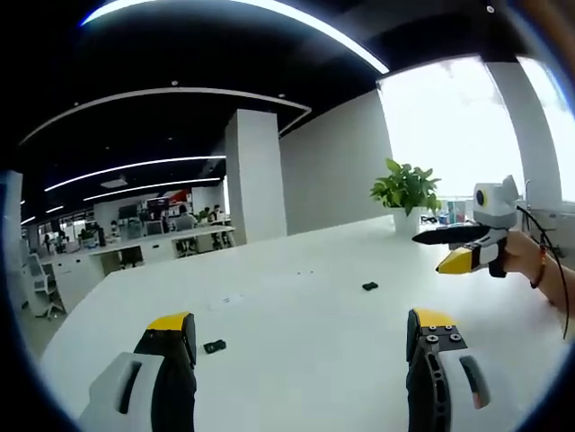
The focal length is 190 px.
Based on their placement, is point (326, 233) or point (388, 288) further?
point (326, 233)

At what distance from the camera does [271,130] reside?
292.3 centimetres

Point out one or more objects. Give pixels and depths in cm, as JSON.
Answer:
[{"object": "white pillar", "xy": [255, 175], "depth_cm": 279.4}, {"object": "potted plant", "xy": [406, 189], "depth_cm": 74.1}, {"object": "white table", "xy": [296, 270], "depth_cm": 51.1}]

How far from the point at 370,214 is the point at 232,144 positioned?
241.4 centimetres

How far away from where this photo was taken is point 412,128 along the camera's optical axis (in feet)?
5.913

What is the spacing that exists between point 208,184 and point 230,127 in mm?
2771

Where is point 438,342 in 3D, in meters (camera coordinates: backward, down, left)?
(-0.056, 0.054, -0.066)

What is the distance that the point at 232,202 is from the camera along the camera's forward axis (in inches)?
117.25

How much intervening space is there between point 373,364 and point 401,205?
730 mm

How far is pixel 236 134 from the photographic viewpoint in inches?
104.34

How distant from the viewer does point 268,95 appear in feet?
7.864

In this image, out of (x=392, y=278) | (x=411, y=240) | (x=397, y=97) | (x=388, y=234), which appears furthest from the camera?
(x=397, y=97)

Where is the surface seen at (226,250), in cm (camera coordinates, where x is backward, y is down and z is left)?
(-86.4, 12.0, 33.0)

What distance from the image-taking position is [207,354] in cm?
19.5

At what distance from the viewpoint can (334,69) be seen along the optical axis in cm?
191.8

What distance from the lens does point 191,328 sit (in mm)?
87

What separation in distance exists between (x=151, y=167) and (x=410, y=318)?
233.15 inches

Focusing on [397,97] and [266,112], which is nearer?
[397,97]
